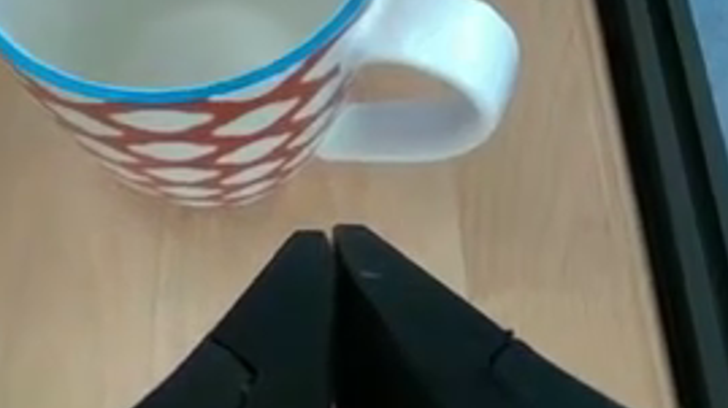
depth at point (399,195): 255 millimeters
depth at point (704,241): 260 millimeters
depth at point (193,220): 247 millimeters
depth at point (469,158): 261 millimeters
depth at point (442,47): 164 millimeters
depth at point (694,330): 251 millimeters
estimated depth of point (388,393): 83 millimeters
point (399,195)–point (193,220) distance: 59 millimeters
